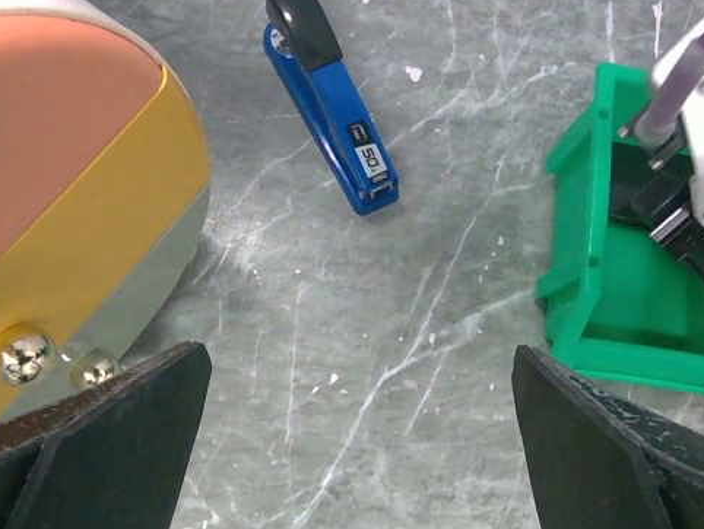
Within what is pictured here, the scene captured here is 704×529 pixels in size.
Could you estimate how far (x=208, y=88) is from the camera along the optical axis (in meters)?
0.400

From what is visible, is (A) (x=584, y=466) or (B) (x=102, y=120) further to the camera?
(B) (x=102, y=120)

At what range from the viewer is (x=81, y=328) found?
0.261 metres

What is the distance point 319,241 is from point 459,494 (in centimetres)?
18.2

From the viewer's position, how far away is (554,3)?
43.8 cm

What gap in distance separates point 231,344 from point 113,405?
258 mm

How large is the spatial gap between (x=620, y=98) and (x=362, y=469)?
0.905 ft

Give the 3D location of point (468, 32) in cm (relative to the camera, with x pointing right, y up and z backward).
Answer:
(8.6, 17.1, -42.6)

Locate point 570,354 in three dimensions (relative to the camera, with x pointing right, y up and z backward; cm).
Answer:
(12.8, -5.3, -32.7)

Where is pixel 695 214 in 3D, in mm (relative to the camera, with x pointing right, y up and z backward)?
(146, 21, -235)

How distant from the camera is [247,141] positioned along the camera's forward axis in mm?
392

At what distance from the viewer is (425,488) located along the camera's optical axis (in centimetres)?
34.1

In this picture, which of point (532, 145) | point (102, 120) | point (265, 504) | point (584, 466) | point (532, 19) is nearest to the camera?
point (584, 466)

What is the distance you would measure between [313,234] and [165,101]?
0.575 ft

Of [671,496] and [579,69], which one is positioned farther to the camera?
[579,69]

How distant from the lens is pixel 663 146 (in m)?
0.214

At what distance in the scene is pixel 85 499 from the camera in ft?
0.304

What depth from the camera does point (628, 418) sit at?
9.7 centimetres

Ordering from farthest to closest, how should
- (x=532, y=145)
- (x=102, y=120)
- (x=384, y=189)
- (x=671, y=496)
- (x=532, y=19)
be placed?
1. (x=532, y=19)
2. (x=532, y=145)
3. (x=384, y=189)
4. (x=102, y=120)
5. (x=671, y=496)

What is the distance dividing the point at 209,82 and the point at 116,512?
347 millimetres

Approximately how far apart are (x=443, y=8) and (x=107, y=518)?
420 millimetres

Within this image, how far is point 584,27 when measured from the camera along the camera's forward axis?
0.435m

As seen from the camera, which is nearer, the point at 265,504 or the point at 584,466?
the point at 584,466
